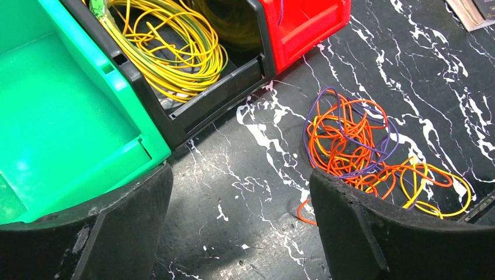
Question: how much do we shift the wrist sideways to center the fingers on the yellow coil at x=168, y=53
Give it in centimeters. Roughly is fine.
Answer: 7 cm to the left, approximately.

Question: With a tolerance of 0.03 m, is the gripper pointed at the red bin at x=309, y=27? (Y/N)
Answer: N

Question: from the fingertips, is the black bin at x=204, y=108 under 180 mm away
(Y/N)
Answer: Y

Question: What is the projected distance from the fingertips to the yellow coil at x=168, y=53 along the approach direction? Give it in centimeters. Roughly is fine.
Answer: Looks like 15 cm.

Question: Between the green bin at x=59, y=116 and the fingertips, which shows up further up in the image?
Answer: The green bin at x=59, y=116 is further up in the image.

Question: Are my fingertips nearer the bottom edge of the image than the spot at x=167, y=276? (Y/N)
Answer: N.

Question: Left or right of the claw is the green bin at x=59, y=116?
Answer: From what I can see, left.

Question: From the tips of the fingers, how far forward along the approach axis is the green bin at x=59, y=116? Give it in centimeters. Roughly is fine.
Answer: That'd be 7 cm.

